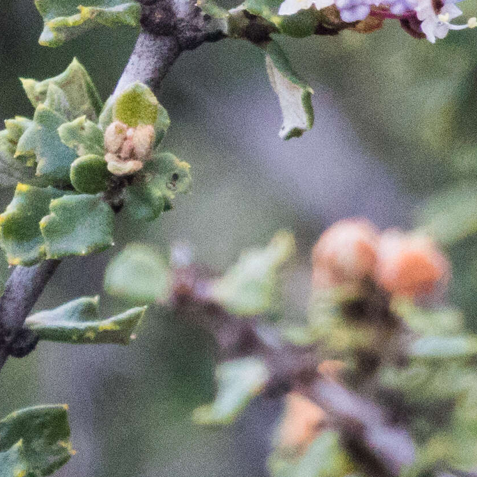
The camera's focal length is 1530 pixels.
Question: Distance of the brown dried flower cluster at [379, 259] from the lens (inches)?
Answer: around 6 inches

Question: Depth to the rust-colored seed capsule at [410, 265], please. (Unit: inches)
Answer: around 6 inches

